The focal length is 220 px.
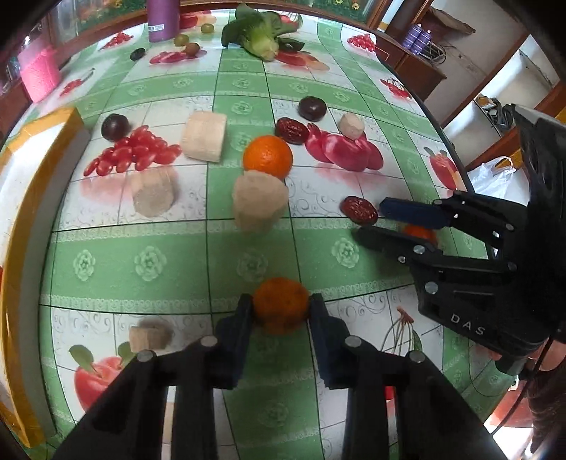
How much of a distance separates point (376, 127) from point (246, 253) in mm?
217

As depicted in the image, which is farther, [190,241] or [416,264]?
[190,241]

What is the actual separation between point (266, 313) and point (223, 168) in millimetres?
109

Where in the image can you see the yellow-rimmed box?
(42, 152)

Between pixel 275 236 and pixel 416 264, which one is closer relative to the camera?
pixel 416 264

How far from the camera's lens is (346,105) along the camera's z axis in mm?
218

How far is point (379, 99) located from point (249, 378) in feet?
1.221

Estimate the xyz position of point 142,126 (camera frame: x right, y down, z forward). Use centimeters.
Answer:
(-12.6, -10.8, 14.9)

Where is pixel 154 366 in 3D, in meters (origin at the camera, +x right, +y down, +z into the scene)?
(-0.047, 0.046, 0.062)

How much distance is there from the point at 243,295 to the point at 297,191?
0.087m

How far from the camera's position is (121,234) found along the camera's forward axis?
12.0cm

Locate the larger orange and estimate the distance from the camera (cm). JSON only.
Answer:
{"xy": [268, 156], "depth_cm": 13.0}

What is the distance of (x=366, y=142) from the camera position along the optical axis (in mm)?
200

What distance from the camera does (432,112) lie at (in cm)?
101.6

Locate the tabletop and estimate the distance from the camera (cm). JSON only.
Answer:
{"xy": [159, 262], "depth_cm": 12.2}

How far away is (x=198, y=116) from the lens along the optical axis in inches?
4.85

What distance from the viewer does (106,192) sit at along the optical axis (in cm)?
12.5

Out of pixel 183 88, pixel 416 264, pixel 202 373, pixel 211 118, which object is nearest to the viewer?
pixel 202 373

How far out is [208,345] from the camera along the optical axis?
0.075m

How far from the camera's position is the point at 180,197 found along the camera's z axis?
13.8 centimetres
